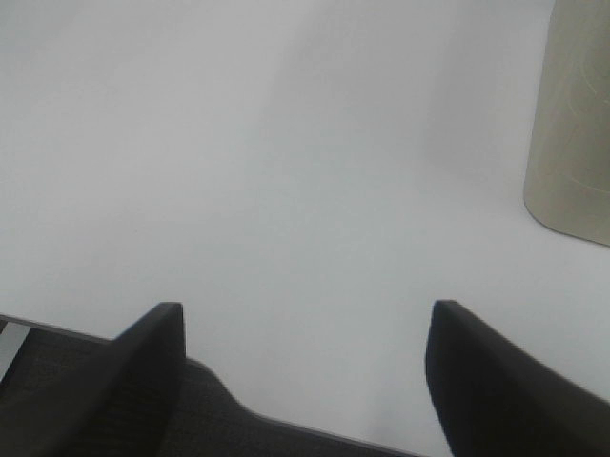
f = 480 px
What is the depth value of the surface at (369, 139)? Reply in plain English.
17 inches from the camera.
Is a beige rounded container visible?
yes
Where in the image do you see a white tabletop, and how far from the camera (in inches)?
(287, 143), 17 inches
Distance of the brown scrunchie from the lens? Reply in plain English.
I can't see the brown scrunchie here.
